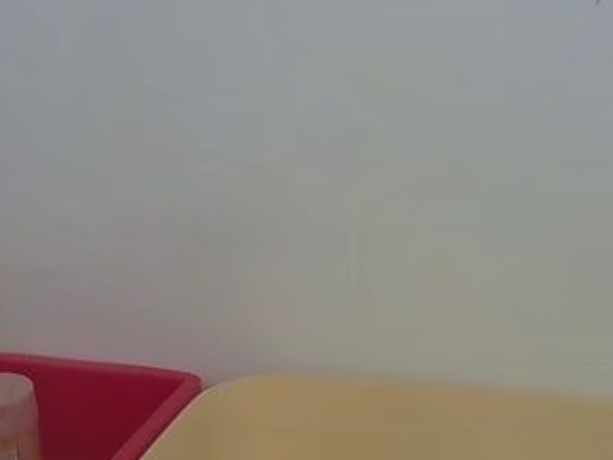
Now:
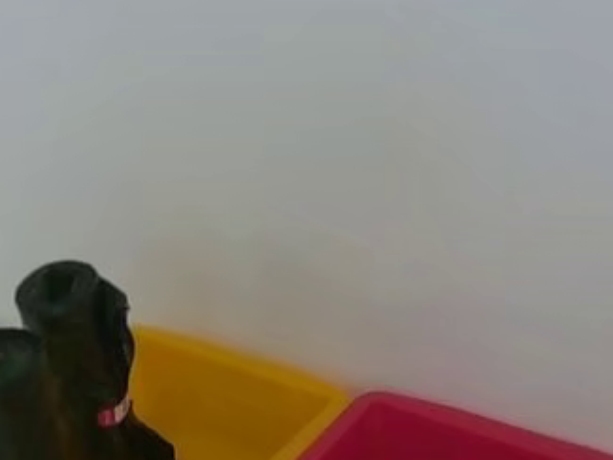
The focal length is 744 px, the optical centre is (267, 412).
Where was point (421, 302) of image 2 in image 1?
out of view
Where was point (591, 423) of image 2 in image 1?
[125, 344]
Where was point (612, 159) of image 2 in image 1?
[87, 139]
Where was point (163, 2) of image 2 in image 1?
out of view
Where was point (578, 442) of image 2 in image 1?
[120, 362]
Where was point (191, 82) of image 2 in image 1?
out of view
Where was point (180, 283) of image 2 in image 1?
out of view
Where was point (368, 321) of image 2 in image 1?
out of view
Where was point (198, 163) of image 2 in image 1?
out of view
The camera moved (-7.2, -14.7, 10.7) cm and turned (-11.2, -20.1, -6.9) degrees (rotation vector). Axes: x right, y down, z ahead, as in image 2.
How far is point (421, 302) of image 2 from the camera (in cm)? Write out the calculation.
Match in image 1: out of view, so can't triangulate
Depth: about 39.3 cm
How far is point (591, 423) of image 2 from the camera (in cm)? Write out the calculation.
Match in image 1: (125, 344)
Lens distortion: small
Without the rotation = (125, 344) rotated by (11.2, 20.1, 6.9) degrees = (407, 191)
Parallax in y = 191 - 423 = -232 px
Pixels from centre = 191 - 412 = -221 px
Depth = (focal length * move down - pixels from centre * move ahead) / parallax = (744 * (-14.7) - (-221) * 10.7) / (-232) = (-10936.8 - (-2364.7)) / (-232) = -8572.1 / (-232) = 36.9 cm
